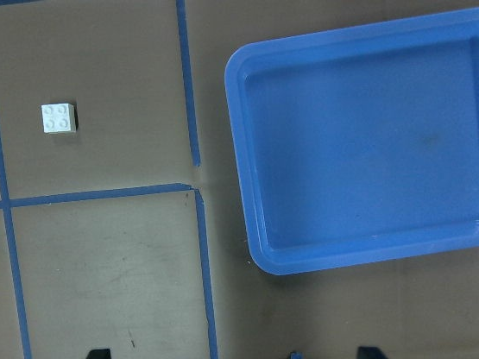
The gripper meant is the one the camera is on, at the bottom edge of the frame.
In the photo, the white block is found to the left of the gripper.
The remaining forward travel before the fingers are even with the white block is thirty-three centimetres.
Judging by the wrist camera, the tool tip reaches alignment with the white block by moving up.
